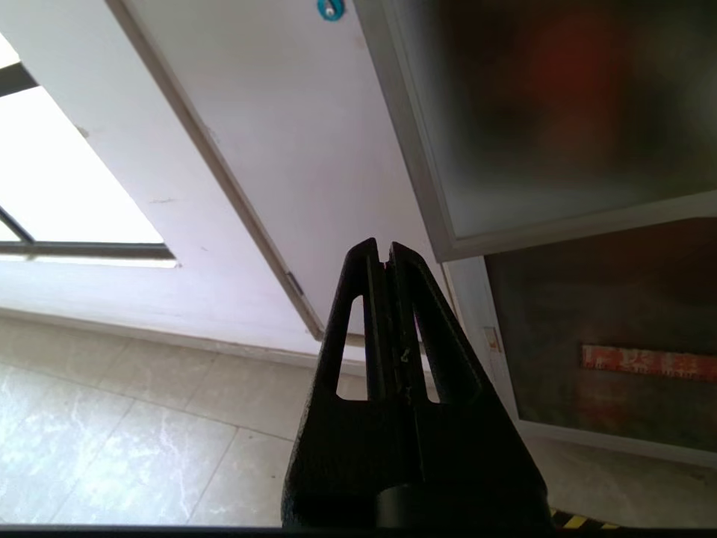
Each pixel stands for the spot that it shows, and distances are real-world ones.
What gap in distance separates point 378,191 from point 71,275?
1.626 m

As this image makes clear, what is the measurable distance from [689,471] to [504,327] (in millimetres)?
685

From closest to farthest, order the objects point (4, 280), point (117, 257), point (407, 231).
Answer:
point (407, 231) → point (117, 257) → point (4, 280)

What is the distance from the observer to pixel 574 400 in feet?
3.532

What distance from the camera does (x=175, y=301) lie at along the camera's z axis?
1.872m

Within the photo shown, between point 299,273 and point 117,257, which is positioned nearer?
point 299,273

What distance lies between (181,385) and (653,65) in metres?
1.960

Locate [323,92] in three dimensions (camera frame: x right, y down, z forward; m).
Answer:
(-0.071, -0.355, 0.963)

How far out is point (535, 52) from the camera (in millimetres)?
449

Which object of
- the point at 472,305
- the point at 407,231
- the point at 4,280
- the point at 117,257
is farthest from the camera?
the point at 4,280

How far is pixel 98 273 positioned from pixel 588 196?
1.933 metres

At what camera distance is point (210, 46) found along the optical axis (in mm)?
978

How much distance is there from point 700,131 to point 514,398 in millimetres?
792

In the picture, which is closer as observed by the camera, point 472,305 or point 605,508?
point 472,305

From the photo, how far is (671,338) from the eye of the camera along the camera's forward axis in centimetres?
83.2

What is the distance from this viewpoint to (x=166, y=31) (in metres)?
0.986

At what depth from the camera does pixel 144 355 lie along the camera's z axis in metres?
2.194

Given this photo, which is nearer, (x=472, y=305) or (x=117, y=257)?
(x=472, y=305)

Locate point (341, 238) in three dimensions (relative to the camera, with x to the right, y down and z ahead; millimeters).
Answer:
(-47, -81, 1274)

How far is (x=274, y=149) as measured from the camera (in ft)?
3.711

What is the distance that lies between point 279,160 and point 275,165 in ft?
0.074

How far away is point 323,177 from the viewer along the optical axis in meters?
1.141

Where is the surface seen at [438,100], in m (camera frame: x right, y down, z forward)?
(0.079, -0.169, 0.485)
